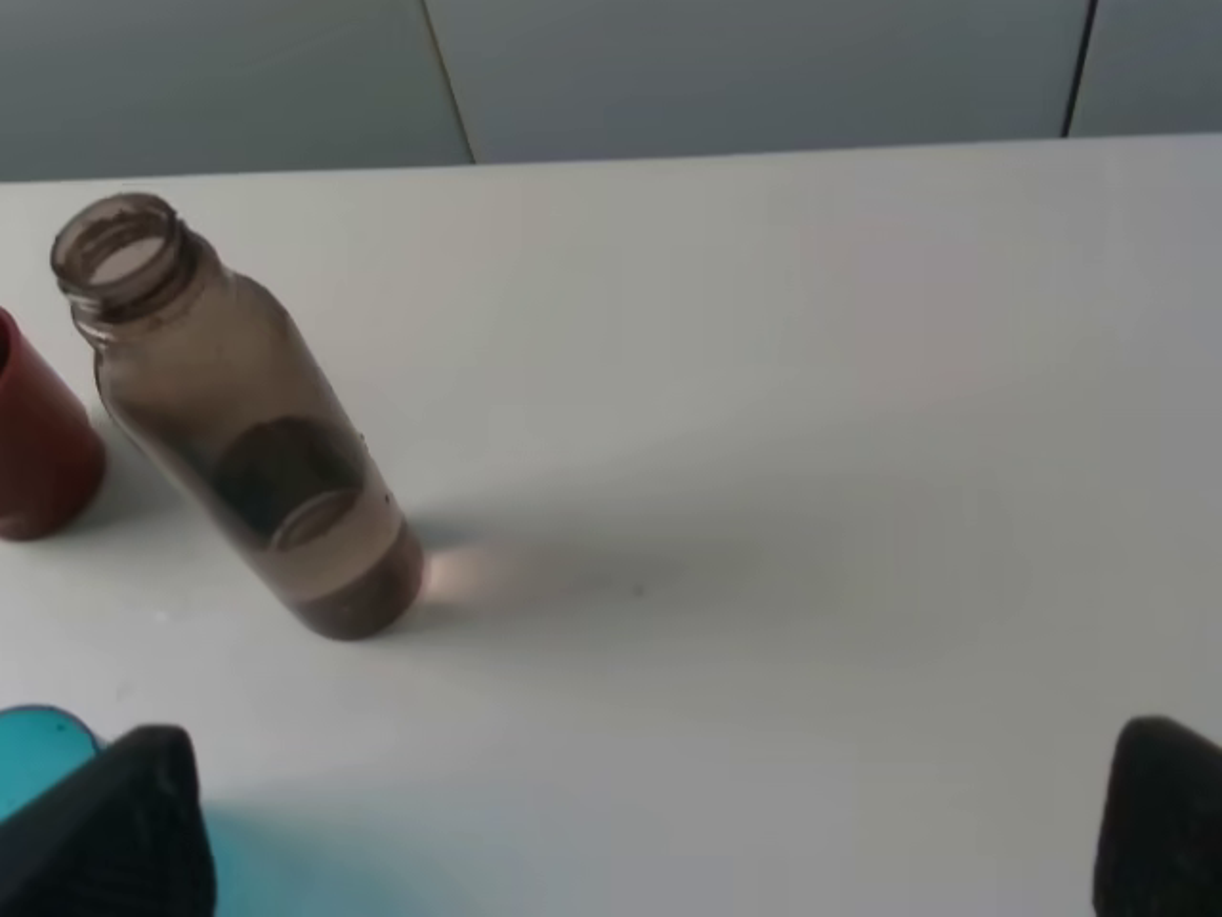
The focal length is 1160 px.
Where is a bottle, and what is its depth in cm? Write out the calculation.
Position in the image: (237, 421)
Opposite edges: (171, 478), (308, 351)
Size in pixels = sqrt((308 - 171)**2 + (478 - 351)**2) = 187 px
True size ~ 6.4 cm
Depth = focal length * true size / size in pixels = 1160 * 6.4 / 187 = 39.7 cm
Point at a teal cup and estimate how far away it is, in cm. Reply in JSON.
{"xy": [44, 740], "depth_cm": 41.0}
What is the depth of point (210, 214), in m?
0.663
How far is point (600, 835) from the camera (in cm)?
44.5
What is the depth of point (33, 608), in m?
0.531
